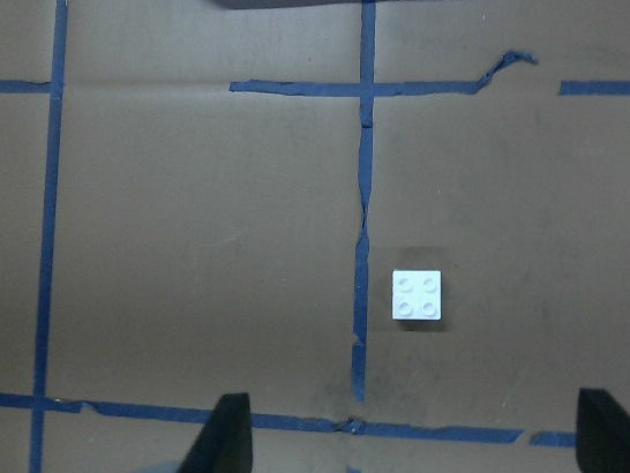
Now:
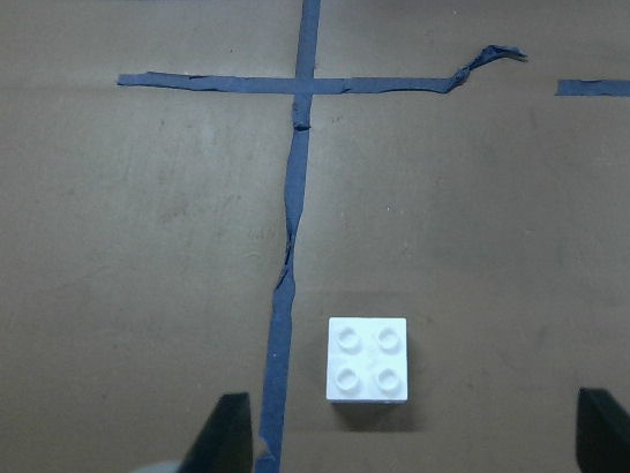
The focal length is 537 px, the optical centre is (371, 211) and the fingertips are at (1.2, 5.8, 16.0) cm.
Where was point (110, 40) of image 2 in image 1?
[218, 51]
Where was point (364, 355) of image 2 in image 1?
[414, 294]
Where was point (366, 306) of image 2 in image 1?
[414, 256]
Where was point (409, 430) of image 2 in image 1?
[441, 331]
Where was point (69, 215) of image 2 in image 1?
[216, 193]
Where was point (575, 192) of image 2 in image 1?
[562, 175]
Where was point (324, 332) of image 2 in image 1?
[389, 275]
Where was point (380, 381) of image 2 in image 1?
[423, 309]
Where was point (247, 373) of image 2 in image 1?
[344, 297]
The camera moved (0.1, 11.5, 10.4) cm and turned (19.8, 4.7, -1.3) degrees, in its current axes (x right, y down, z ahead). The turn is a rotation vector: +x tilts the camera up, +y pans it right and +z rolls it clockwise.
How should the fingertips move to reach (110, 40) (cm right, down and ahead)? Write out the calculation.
In image 1: (218, 51)
Lens distortion: small
With the camera's turn undone = (218, 51) rotated by (-19.8, -4.7, 1.3) degrees = (178, 236)
Parallax in y = 236 - 40 = 196 px
Pixels from centre = 236 - 211 = 25 px
Depth = (focal length × move down - pixels from centre × move ahead) / parallax = (537 × 11.5 - 25 × 10.4) / 196 = (6175.5 - 260) / 196 = 5915.5 / 196 = 30.2 cm
Right of the camera = (x - centre x) × depth / focal length = (110 - 371) × 30.2 / 537 = -14.7 cm
Down from the camera = (y - centre y) × depth / focal length = (40 - 211) × 30.2 / 537 = -9.6 cm
From the fingertips = (right, down, depth) - fingertips = (-14.7, -9.6, 30.2) - (1.2, 5.8, 16.0) = (-15.9, -15.4, 14.2) cm
Between the fingers? no
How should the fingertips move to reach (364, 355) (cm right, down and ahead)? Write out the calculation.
In image 1: (414, 294)
Lens distortion: small
With the camera's turn undone = (414, 294) rotated by (-19.8, -4.7, 1.3) degrees = (368, 504)
Parallax in y = 504 - 355 = 149 px
Pixels from centre = 504 - 211 = 293 px
Depth = (focal length × move down - pixels from centre × move ahead) / parallax = (537 × 11.5 - 293 × 10.4) / 149 = (6175.5 - 3047.2) / 149 = 3128.3 / 149 = 21.0 cm
Right of the camera = (x - centre x) × depth / focal length = (364 - 371) × 21.0 / 537 = -0.3 cm
Down from the camera = (y - centre y) × depth / focal length = (355 - 211) × 21.0 / 537 = 5.6 cm
From the fingertips = (right, down, depth) - fingertips = (-0.3, 5.6, 21.0) - (1.2, 5.8, 16.0) = (-1.5, -0.2, 5.0) cm
Between the fingers? no
